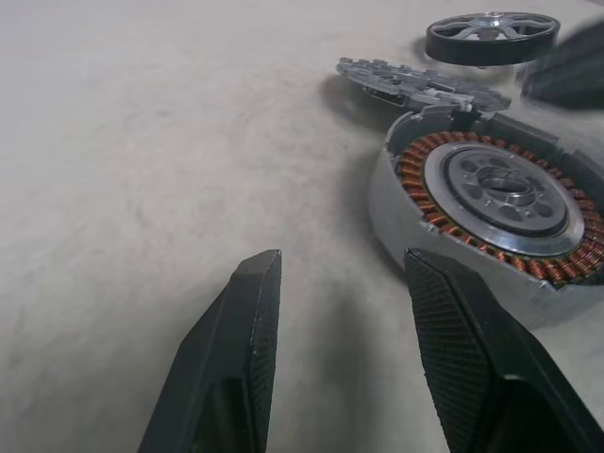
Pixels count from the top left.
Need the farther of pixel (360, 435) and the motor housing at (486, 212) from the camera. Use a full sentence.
Of pixel (360, 435) and the motor housing at (486, 212), the one with the larger depth is the motor housing at (486, 212).
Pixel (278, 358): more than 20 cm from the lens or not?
nope
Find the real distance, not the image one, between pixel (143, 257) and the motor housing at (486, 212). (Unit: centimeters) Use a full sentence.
distance from pixel (143, 257) to the motor housing at (486, 212) is roughly 9.1 cm
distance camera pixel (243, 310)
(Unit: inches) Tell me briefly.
Measured from the camera, pixel (243, 310) is 2.7 in away.
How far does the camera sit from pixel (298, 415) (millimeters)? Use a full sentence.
The estimated depth of pixel (298, 415) from the camera is 74 mm.
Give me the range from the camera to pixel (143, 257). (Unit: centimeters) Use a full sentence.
The estimated depth of pixel (143, 257) from the camera is 10.1 cm.
